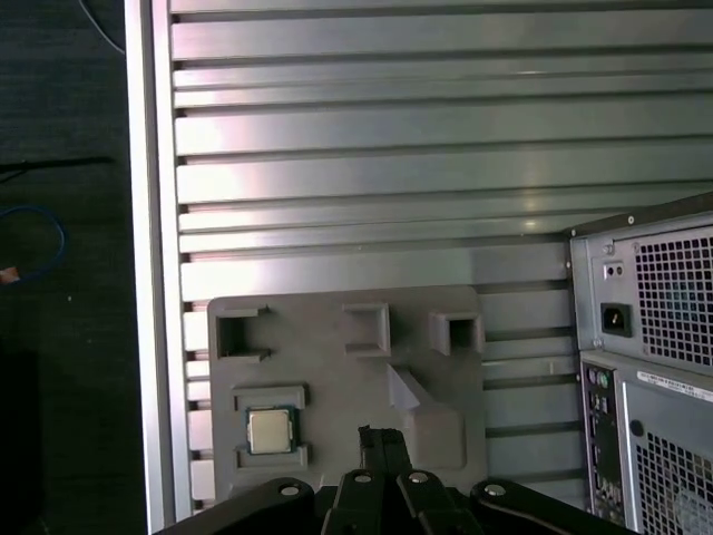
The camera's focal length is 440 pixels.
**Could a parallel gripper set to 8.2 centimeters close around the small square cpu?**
yes

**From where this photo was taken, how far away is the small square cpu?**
33.6 centimeters

